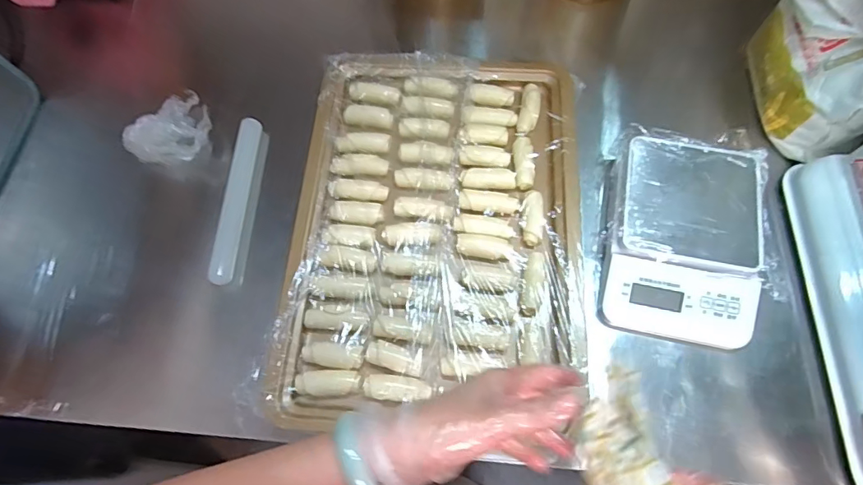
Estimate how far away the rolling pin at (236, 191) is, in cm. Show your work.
Endpoints: (257, 120), (223, 285)
Actual span ≈ 20.8 cm
Span in pixels = √((257 - 223)² + (285 - 120)²) = 168 px
Focal length ≈ 470 px
Depth = focal length × actual span / span in pixels = 470 × 20.8 / 168 = 58.2 cm
